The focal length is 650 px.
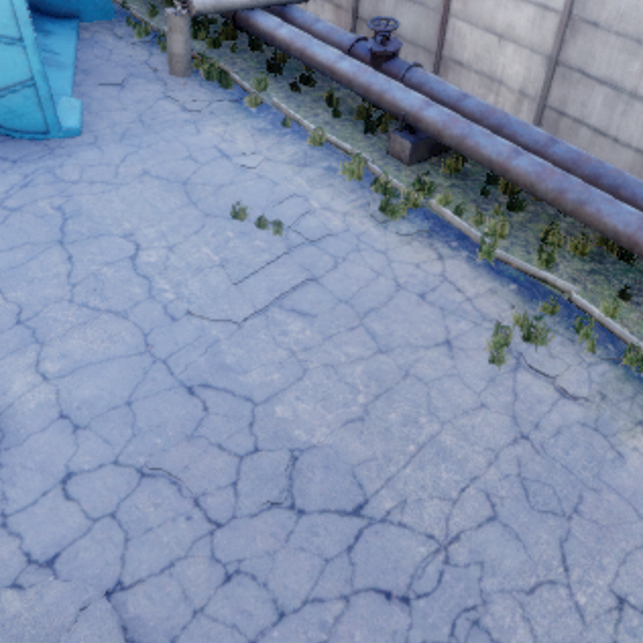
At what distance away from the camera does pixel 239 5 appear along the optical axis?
13.4m

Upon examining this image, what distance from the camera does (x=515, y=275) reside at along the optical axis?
9717mm

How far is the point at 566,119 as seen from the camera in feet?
39.3

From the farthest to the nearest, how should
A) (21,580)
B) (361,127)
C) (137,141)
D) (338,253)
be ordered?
(361,127), (137,141), (338,253), (21,580)

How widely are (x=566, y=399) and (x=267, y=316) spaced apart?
3945 mm

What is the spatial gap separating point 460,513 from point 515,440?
1.17 meters

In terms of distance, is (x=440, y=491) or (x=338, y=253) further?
(x=338, y=253)

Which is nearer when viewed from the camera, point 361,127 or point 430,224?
point 430,224

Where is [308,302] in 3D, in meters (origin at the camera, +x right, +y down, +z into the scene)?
(-0.14, -0.31, 9.08)

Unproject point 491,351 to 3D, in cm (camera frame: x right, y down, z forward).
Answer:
(216, 35, 821)

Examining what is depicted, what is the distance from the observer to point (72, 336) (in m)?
8.47

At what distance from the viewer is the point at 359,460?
7376mm

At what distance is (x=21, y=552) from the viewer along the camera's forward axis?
21.8ft

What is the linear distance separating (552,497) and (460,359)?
2030 mm

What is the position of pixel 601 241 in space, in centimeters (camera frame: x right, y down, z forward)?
(467, -131, 1029)

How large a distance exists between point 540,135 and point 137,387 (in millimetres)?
7367

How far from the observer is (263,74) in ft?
47.1

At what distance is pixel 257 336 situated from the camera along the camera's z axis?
8588 mm

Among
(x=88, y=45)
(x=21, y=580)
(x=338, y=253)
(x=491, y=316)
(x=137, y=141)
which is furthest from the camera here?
(x=88, y=45)

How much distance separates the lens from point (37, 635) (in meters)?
6.18

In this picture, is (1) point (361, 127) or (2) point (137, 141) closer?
(2) point (137, 141)

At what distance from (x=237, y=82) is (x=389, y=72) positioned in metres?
3.49

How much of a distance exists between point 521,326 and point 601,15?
624 cm
